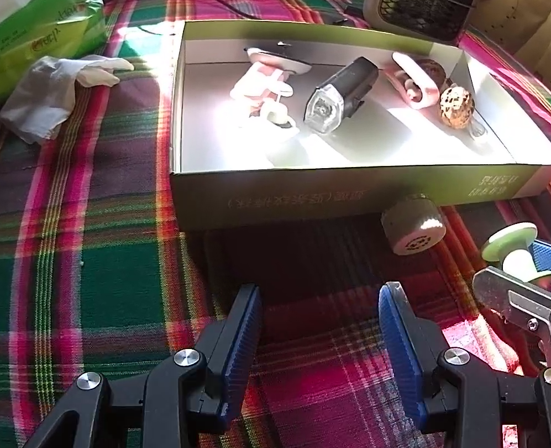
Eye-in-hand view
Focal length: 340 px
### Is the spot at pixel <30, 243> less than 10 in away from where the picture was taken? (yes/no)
yes

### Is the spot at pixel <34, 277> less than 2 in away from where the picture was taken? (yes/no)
no

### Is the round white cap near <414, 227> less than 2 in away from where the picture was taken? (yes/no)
no

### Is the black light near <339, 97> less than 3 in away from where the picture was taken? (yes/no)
no

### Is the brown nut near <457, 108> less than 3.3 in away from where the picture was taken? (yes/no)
no

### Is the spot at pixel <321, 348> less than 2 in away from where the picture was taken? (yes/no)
no

